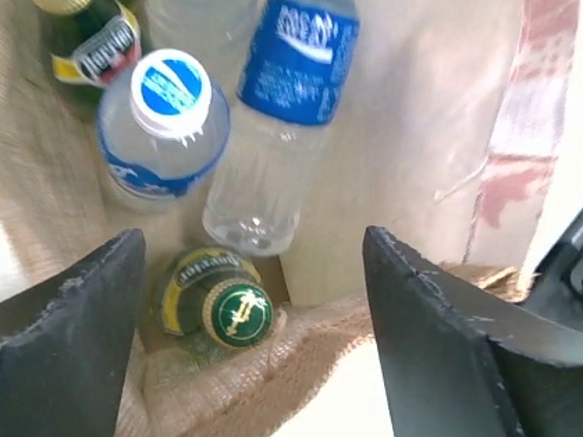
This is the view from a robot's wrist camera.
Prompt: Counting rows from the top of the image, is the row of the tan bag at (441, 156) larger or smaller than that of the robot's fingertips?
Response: smaller

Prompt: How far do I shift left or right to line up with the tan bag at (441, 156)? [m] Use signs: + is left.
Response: -0.082

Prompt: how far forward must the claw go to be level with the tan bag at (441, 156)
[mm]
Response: 76

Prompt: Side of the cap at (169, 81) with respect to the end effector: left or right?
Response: left

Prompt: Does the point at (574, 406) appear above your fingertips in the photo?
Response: no

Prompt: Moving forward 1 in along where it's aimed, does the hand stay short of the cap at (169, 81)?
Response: yes

